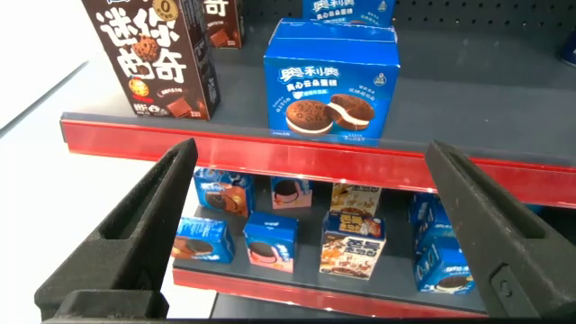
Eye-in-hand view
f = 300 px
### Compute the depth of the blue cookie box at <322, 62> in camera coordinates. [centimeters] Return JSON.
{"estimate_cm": 24.5}

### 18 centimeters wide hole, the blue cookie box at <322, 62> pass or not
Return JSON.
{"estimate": true}

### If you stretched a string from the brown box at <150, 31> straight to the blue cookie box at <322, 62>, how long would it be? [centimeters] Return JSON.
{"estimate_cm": 16.4}

